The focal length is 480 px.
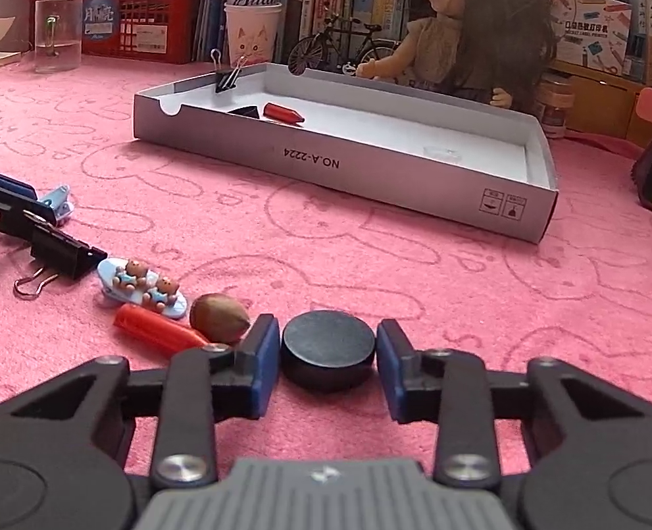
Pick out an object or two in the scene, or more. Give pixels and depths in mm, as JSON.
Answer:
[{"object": "black puck", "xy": [328, 350], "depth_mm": 152}, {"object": "black clip", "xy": [228, 78], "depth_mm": 442}]

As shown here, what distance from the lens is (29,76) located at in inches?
21.26

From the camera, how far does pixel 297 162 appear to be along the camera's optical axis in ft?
1.014

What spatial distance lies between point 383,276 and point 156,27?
24.84 inches

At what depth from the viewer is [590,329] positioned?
0.210 metres

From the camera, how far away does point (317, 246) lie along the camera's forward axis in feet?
0.824

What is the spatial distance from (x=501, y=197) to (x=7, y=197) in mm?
262

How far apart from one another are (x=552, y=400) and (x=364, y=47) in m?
0.641

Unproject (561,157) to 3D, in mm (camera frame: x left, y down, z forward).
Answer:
(-248, -107, 464)

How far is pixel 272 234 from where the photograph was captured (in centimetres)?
25.3

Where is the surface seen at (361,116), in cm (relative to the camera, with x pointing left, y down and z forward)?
(-3.6, -14.8, 47.6)

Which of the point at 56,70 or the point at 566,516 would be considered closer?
the point at 566,516

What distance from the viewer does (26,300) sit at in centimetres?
17.9

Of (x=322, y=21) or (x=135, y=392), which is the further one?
(x=322, y=21)

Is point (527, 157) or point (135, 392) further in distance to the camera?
point (527, 157)

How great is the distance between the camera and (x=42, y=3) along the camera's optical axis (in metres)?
0.518

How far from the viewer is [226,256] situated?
0.230 meters

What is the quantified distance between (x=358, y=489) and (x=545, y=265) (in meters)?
0.239
